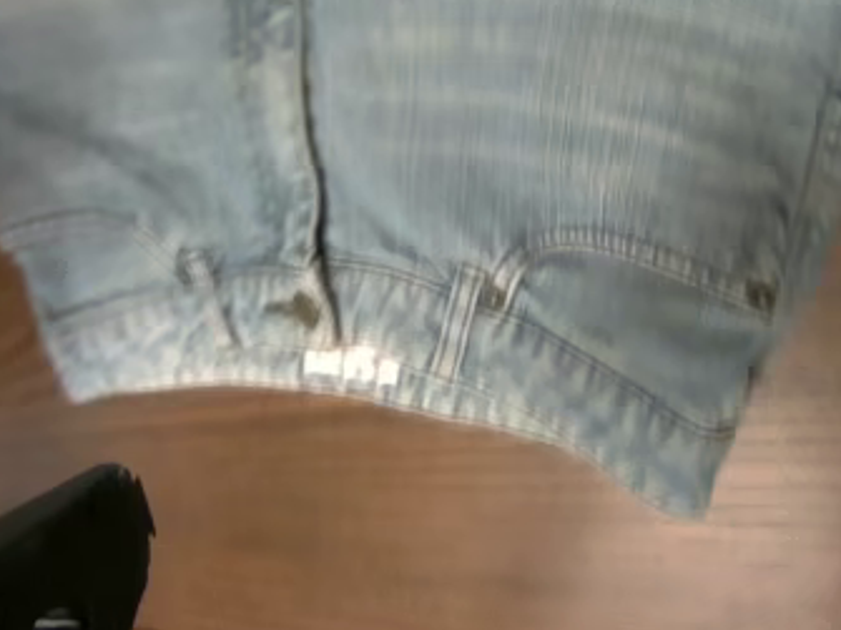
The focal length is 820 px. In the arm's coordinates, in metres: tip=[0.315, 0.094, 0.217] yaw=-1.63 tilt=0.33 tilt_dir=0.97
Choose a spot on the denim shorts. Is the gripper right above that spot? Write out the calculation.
Denim shorts: at (392, 43)
Where the gripper would land: (703, 155)
Error right in the image ≈ -0.129 m
Error up in the image ≈ 0.038 m
Image right, in the arm's axes = (cos(yaw), sin(yaw)) = (cos(-1.63), sin(-1.63)) = (-0.059, -0.998)
Image up, in the arm's axes = (-sin(yaw), cos(yaw)) = (0.998, -0.059)
Move = error right × image right + error up × image up = -0.129 × (-0.059, -0.998) + 0.038 × (0.998, -0.059) = (0.046, 0.127) m
Goal = tip + move = (0.315, 0.094) + (0.046, 0.127) = (0.361, 0.221) m
Distance to move = √(0.046² + 0.127²) = 0.135 m
Lined up (within 0.02 m)? 0.135 ≥ 0.02, so no
